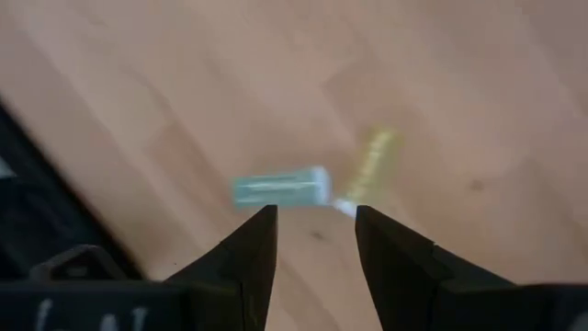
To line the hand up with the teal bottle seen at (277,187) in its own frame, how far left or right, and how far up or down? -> Left by 0.021 metres / down by 0.026 metres.
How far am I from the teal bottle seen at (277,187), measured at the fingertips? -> Around 0.090 metres.
